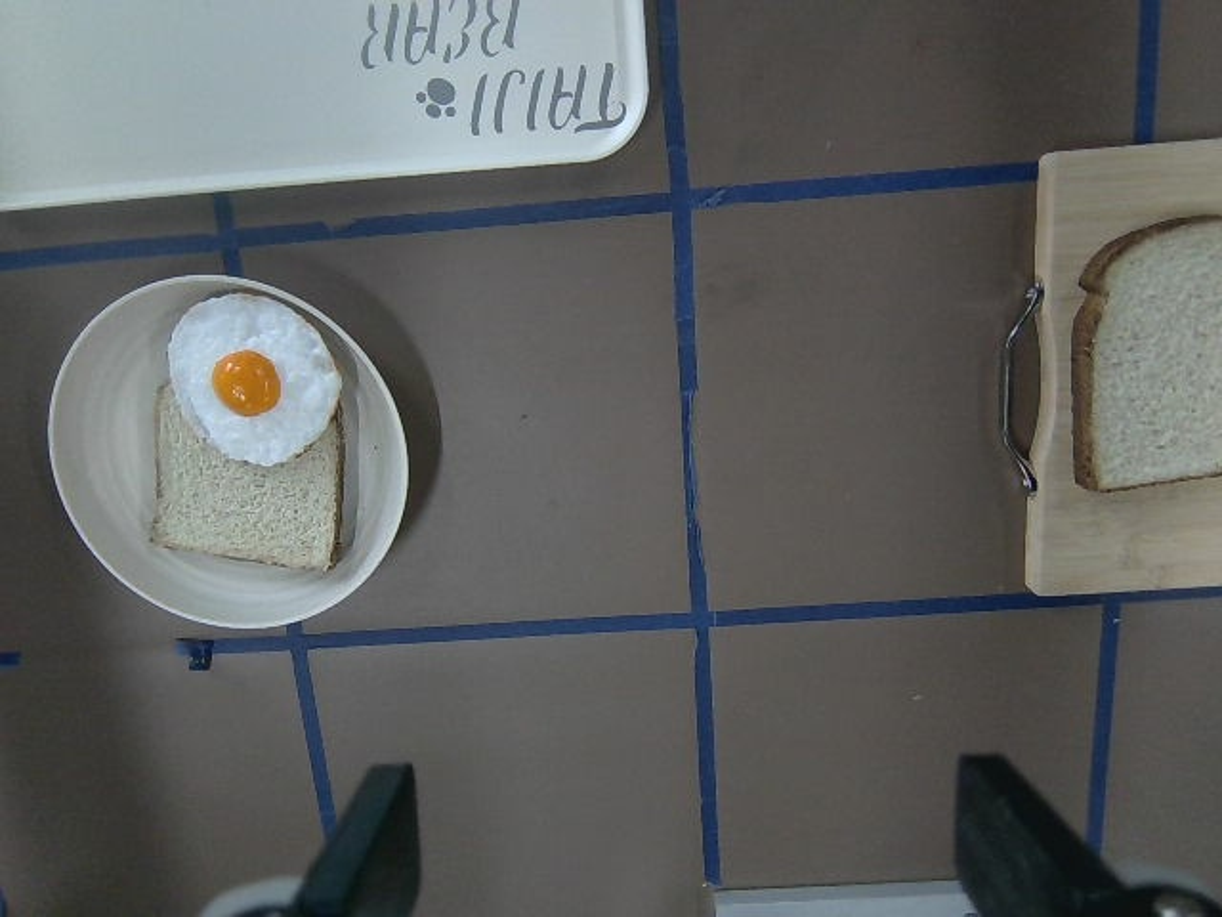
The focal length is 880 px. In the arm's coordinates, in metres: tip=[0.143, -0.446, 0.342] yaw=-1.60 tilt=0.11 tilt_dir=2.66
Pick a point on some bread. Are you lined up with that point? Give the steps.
Bread: at (1148, 323)
Going straight down, the gripper lands at: (666, 445)
Error right in the image ≈ 0.248 m
Error up in the image ≈ 0.065 m
Image right, in the arm's axes = (cos(yaw), sin(yaw)) = (cos(-1.60), sin(-1.60)) = (-0.029, -1.000)
Image up, in the arm's axes = (-sin(yaw), cos(yaw)) = (1.000, -0.029)
Move = error right * image right + error up * image up = 0.248 * (-0.029, -1.000) + 0.065 * (1.000, -0.029) = (0.058, -0.250) m
Target = tip + move = (0.143, -0.446) + (0.058, -0.250) = (0.201, -0.696) m
Distance to move = sqrt(0.058^2 + (-0.250)^2) = 0.257 m
Lined up (within 0.02 m)? 0.257 >= 0.02, so no
